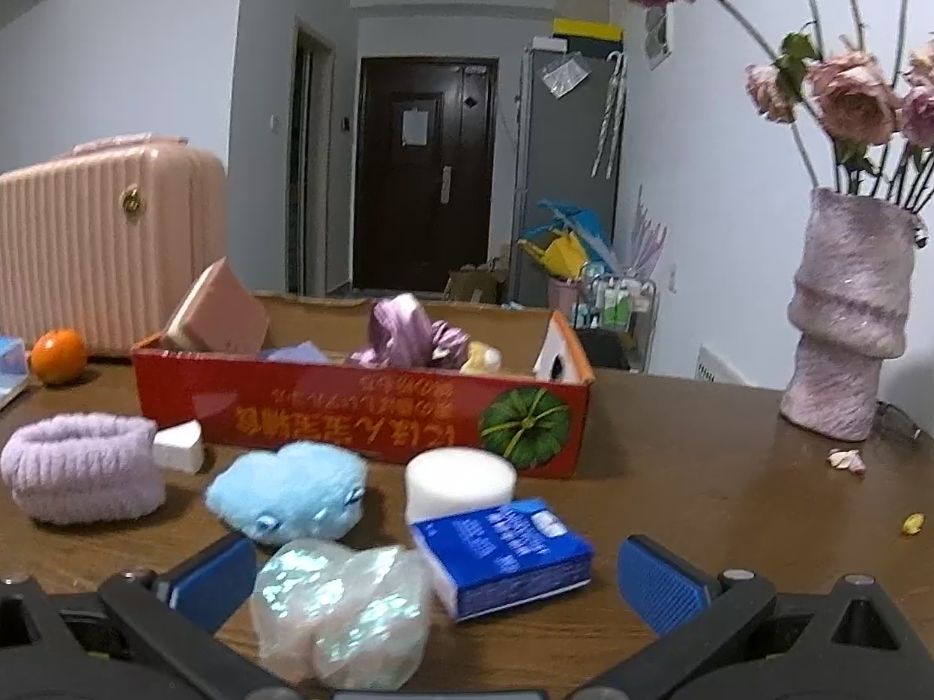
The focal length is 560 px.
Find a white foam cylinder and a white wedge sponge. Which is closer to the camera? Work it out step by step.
White foam cylinder: at (459, 482), depth ~ 30.3 cm
White wedge sponge: at (180, 452), depth ~ 34.8 cm
Depths: 30.3 < 34.8
Closer: white foam cylinder
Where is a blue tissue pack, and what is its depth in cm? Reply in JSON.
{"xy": [502, 557], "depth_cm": 25.1}
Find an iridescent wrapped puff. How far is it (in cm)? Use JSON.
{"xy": [345, 609], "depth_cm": 17.9}
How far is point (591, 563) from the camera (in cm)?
26.2
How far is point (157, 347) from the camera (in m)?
0.399
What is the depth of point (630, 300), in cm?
189.0
